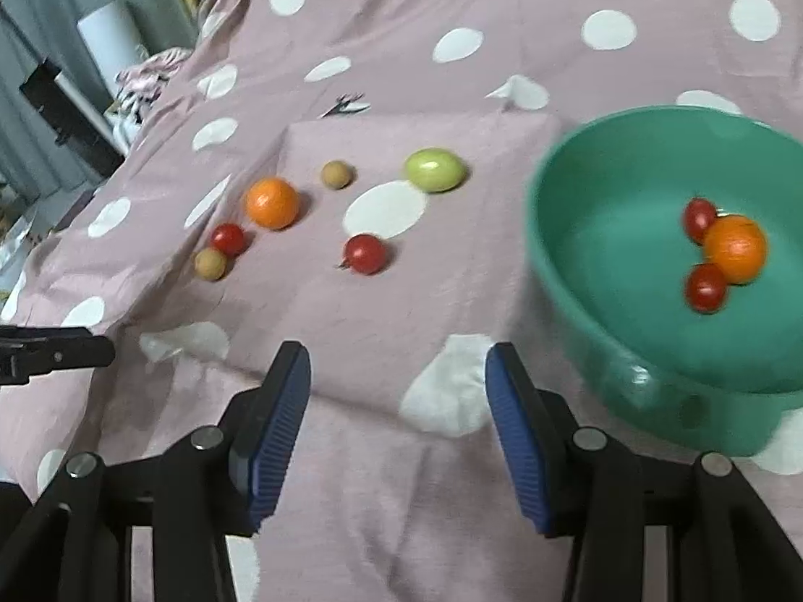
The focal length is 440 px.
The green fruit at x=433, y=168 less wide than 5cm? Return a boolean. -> True
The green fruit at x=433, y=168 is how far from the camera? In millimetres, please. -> 342mm.
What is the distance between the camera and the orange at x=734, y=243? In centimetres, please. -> 20.3cm.
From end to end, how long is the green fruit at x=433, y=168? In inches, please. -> 1.9in.
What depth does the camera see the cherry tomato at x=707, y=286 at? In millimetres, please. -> 201mm.
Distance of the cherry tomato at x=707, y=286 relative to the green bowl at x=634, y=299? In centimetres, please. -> 4.6cm.
